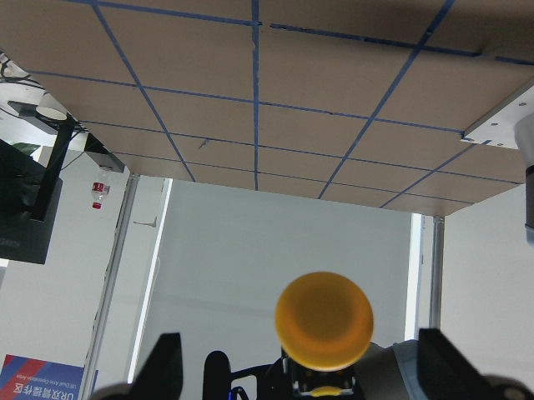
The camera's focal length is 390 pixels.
Operator: In which direction and by how much should the end effector translate sideways to align with the cap located at 324,321? Report lengths in millimeters.
Robot: right by 11 millimetres
Operator: Figure out if the end effector must move up or down in its own image frame to point at the cap located at 324,321.
Robot: up
